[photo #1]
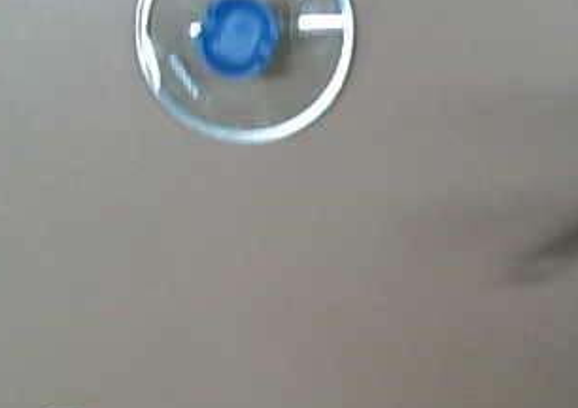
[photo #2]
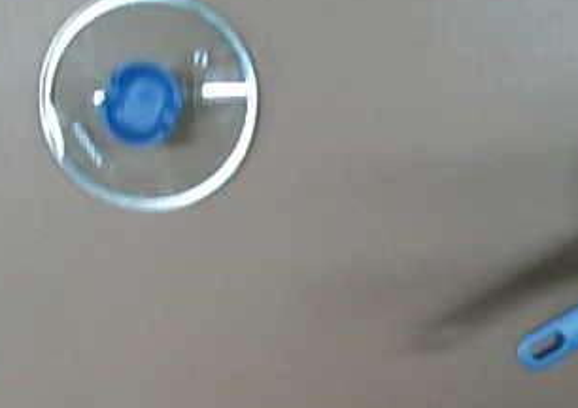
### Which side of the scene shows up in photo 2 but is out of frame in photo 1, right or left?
Right.

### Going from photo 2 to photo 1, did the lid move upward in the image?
Yes.

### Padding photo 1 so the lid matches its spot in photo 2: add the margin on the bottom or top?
Top.

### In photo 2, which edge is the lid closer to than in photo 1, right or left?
Left.

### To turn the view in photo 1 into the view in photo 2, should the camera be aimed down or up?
Up.

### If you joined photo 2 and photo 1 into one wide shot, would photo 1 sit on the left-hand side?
Yes.

